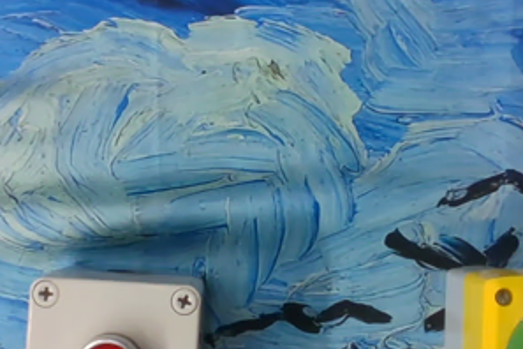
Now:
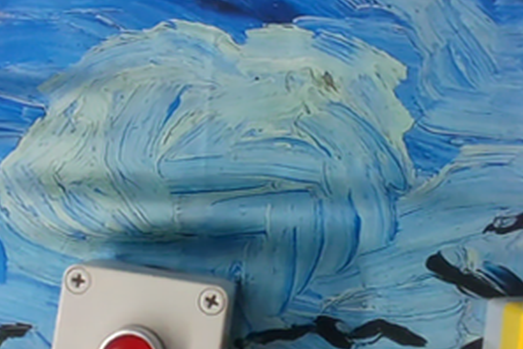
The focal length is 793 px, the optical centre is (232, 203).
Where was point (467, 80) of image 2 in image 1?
[409, 58]
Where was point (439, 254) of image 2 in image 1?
[397, 231]
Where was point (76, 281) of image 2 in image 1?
[44, 294]
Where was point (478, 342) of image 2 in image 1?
[440, 313]
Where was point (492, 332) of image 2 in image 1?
[453, 302]
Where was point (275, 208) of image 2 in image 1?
[234, 201]
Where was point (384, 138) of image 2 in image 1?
[335, 122]
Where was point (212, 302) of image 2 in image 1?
[184, 302]
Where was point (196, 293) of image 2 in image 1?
[168, 295]
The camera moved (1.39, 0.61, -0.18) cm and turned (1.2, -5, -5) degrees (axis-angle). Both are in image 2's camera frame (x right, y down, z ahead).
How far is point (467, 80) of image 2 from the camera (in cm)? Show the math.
In image 1: (409, 58)
Lens distortion: small
With the camera's turn undone = (409, 58) rotated by (-1.2, 5, 5) degrees = (494, 91)
Parallax in x = 494 - 467 = 27 px
Pixels from centre = 494 - 232 = 262 px
Depth = (focal length * move right - pixels from centre * move ahead) / parallax = (793 * 1.39 - 262 * (-0.18)) / 27 = (1102.27 - (-47.16)) / 27 = 1149.43 / 27 = 42.6 cm
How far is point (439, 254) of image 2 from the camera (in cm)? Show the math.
In image 1: (397, 231)
Lens distortion: small
With the camera's turn undone = (397, 231) rotated by (-1.2, 5, 5) degrees = (467, 266)
Parallax in x = 467 - 439 = 28 px
Pixels from centre = 467 - 232 = 235 px
Depth = (focal length * move right - pixels from centre * move ahead) / parallax = (793 * 1.39 - 235 * (-0.18)) / 28 = (1102.27 - (-42.3)) / 28 = 1144.57 / 28 = 40.9 cm
